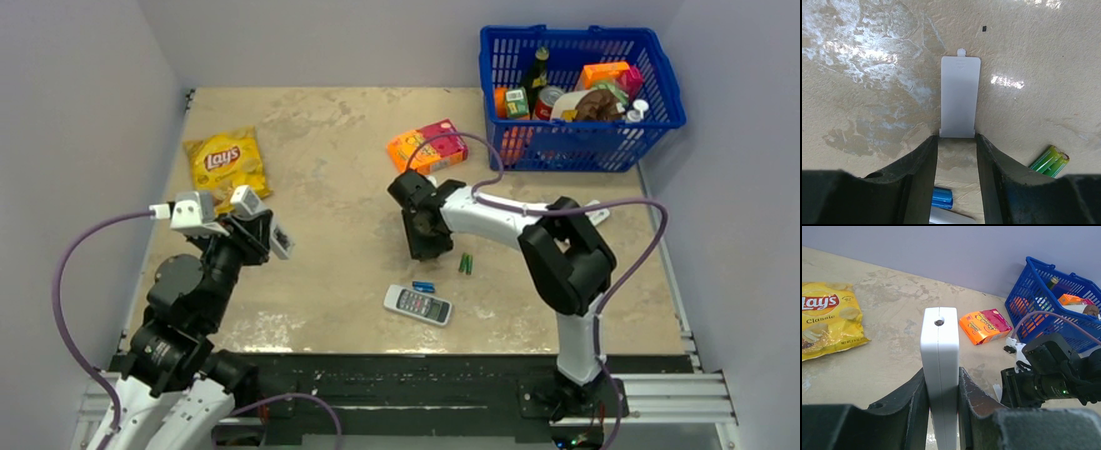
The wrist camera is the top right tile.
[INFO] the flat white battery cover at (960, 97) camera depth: 12.9 cm
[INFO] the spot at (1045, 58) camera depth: 11.8 cm
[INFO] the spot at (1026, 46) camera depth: 11.4 cm
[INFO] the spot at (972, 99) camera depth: 13.0 cm
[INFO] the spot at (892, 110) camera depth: 13.8 cm
